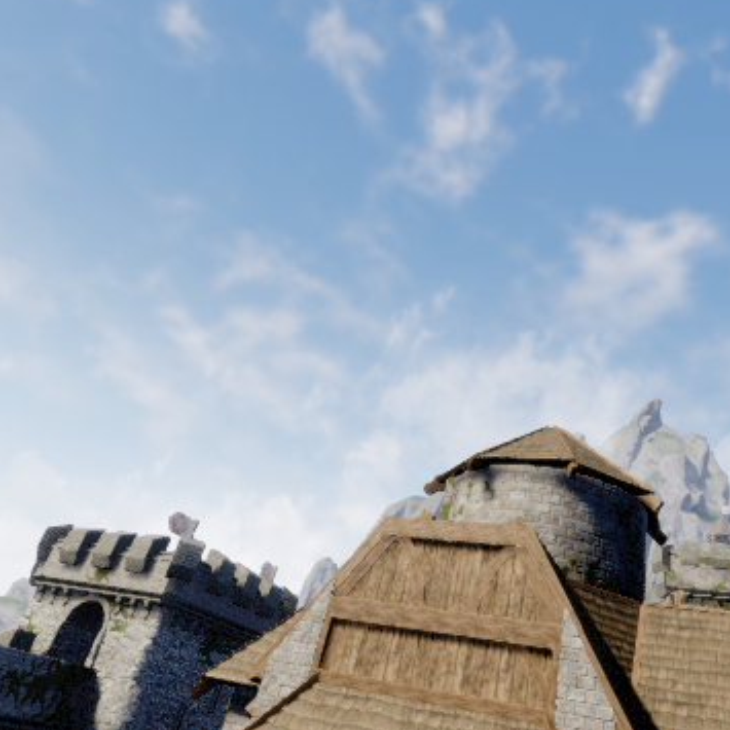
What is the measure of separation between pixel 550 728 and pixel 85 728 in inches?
1258

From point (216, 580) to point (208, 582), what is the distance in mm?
448

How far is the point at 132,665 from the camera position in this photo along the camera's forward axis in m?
35.8

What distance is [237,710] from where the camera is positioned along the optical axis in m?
15.9

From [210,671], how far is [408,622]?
6.50 meters

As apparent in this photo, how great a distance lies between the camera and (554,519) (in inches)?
601

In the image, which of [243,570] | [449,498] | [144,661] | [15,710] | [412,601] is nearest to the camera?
[412,601]

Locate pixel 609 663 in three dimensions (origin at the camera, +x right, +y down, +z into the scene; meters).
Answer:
(5.01, 6.14, 12.85)

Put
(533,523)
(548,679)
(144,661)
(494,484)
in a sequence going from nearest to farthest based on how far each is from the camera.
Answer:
(548,679) < (533,523) < (494,484) < (144,661)

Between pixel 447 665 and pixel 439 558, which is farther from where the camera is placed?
pixel 439 558

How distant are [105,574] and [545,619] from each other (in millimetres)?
33902

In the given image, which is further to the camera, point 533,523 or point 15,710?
point 15,710

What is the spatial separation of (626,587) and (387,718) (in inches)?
276

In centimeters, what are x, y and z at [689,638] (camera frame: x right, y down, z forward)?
(692, 593, 1321)

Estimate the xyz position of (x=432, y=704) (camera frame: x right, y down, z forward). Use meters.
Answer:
(1.23, 5.73, 11.04)

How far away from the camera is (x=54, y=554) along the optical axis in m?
42.0

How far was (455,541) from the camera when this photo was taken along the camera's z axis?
12.5 m

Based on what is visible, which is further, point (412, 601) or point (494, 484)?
point (494, 484)

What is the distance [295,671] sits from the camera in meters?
12.5

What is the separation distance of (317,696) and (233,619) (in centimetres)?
3078

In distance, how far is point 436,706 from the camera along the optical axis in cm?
1098

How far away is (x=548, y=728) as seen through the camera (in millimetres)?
9932

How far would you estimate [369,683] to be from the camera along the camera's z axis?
11.7 metres
